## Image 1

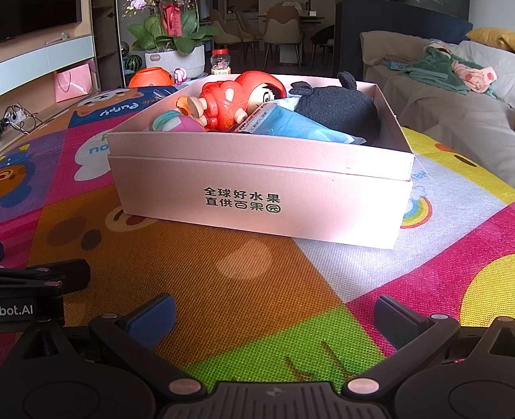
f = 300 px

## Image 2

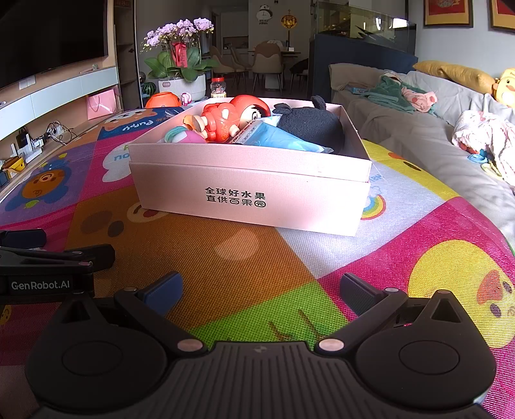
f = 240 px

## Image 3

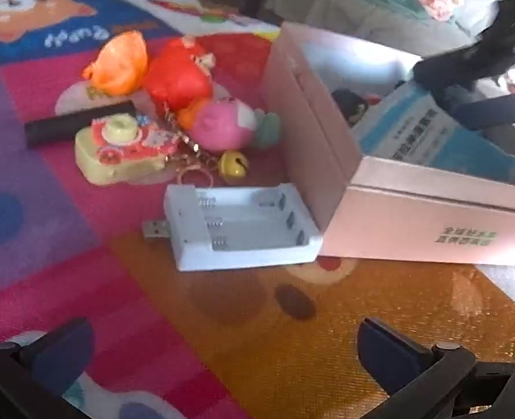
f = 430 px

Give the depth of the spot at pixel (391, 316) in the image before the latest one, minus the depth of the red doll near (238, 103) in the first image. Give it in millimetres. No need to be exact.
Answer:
-176
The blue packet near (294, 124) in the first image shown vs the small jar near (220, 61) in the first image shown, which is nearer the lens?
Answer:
blue packet
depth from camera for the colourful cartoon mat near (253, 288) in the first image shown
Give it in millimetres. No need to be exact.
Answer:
162
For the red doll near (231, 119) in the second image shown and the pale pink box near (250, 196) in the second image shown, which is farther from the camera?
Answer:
red doll
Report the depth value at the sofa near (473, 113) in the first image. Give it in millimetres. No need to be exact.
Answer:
780
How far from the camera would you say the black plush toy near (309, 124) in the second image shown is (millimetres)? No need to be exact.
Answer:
237
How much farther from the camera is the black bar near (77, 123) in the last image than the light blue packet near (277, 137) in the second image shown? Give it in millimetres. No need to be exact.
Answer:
59
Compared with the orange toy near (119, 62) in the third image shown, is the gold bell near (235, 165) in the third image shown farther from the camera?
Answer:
Nope.
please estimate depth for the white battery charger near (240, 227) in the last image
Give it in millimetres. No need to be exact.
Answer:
222
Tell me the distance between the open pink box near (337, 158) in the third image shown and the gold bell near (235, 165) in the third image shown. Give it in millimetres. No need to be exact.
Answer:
65
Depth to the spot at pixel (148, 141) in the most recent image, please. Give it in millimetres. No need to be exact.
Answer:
245
